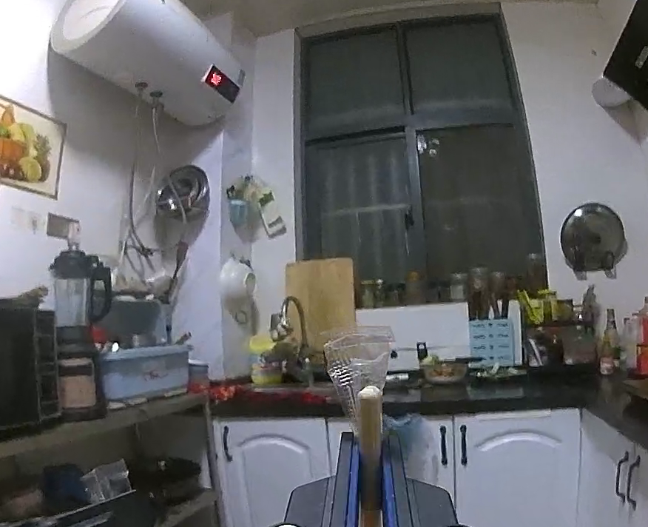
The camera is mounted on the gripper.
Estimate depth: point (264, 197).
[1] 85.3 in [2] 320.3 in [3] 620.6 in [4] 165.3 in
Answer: 1
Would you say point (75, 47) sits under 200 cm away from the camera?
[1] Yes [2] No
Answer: 1
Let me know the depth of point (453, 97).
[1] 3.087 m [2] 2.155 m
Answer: 2
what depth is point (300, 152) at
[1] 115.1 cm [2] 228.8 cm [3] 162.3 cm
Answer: 2
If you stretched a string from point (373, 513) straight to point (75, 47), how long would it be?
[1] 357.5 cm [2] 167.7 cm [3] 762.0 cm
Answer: 2
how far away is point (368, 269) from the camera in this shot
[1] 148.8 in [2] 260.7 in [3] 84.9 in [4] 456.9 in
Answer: 3
